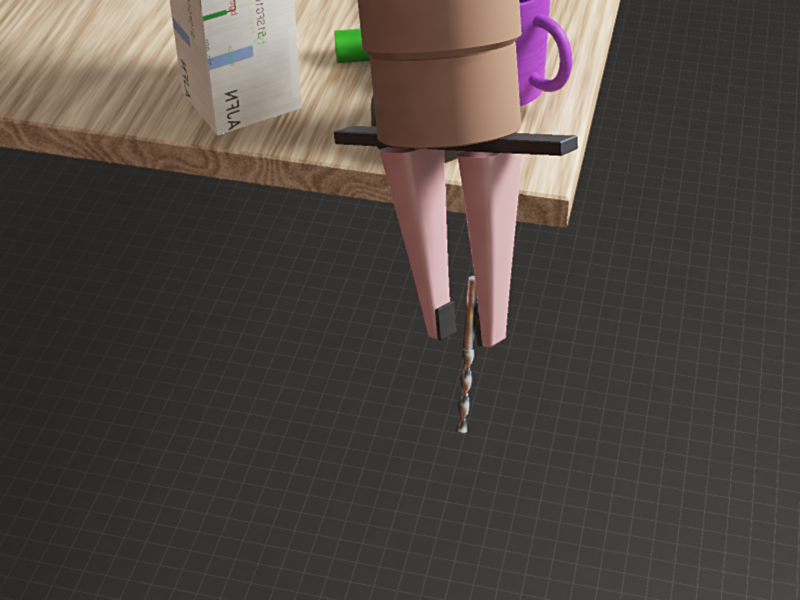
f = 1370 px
**How far apart, point to point, are the spot at pixel (274, 283) and the spot at pixel (235, 185), in m?**
0.25

**Need depth of the spot at pixel (235, 185) from the camera. I need it in m.**
2.25

**Distance of the spot at pixel (274, 283) from the lens, in m?**
2.08

**Distance from camera: which is greater, the spot at pixel (736, 126) or the spot at pixel (567, 77)?**
spot at pixel (736, 126)

**I wonder if the spot at pixel (570, 257) is further away from the camera than the spot at pixel (69, 97). Answer yes or no.**
yes

